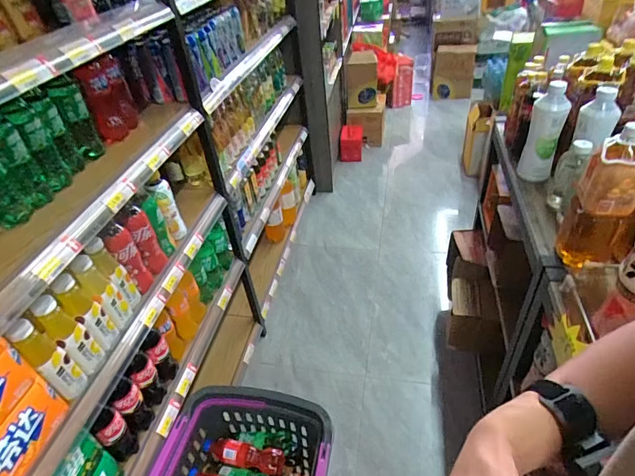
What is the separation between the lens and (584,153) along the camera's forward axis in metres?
1.046

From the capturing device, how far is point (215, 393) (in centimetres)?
116.2

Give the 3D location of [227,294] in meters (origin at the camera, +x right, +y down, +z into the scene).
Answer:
(-0.329, 0.207, 1.445)

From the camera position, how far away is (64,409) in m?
0.755

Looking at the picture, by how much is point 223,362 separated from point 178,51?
123.1cm

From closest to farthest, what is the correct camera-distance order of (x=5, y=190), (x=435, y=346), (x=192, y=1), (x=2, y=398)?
(x=2, y=398), (x=5, y=190), (x=192, y=1), (x=435, y=346)

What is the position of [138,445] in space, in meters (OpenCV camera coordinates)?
(-0.463, 0.535, 1.017)

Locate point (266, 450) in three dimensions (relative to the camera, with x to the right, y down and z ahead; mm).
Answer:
(-148, 603, 1132)

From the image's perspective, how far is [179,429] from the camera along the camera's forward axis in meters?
1.095

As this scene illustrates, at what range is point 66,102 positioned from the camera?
2.641 ft

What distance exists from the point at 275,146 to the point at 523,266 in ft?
4.046

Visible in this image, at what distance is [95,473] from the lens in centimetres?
86.1

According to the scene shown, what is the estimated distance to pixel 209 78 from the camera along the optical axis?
1.159 metres

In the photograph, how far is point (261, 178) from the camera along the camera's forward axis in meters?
1.801

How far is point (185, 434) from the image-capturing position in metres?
1.112

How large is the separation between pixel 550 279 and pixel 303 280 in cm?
140.5

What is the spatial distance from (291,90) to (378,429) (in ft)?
5.271

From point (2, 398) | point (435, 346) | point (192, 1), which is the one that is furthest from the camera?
point (435, 346)

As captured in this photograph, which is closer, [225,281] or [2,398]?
[2,398]

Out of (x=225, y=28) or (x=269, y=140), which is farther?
(x=269, y=140)

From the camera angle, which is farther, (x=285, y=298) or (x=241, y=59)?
(x=285, y=298)

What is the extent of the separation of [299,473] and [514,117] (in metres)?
1.435

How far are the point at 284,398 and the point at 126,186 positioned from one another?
2.326 feet
